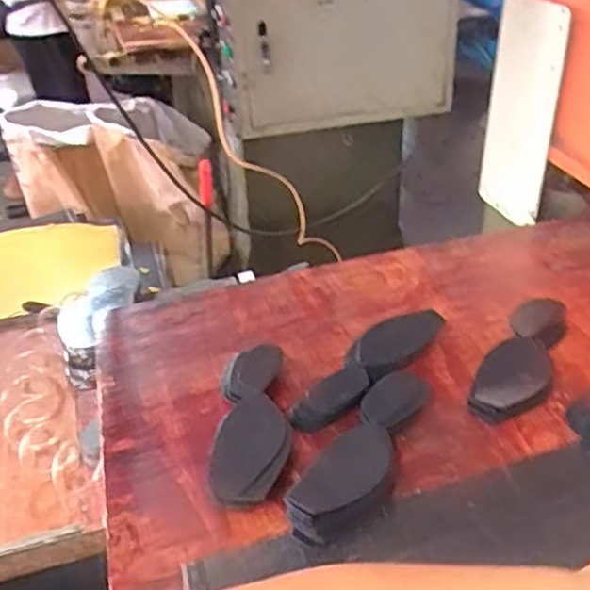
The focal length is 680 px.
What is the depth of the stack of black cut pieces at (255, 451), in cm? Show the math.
Edges: (268, 395), (224, 506)
True size ≈ 10.9 cm
Size in pixels = sqrt((268 - 224)^2 + (506 - 395)^2) = 119 px
Depth = focal length * true size / size in pixels = 680 * 10.9 / 119 = 62.3 cm
